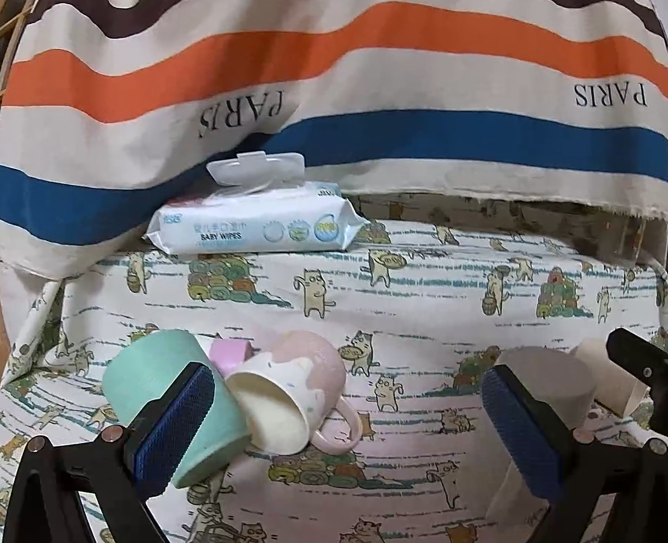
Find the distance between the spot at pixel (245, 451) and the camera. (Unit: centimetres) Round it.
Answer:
23 cm
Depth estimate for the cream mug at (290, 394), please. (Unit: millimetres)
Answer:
209 mm
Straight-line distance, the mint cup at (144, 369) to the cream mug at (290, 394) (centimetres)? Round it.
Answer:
10 cm
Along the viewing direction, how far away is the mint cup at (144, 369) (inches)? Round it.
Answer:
7 in
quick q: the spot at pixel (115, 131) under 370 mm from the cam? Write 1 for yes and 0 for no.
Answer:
1
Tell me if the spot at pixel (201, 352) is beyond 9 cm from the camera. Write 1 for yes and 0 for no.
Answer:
1
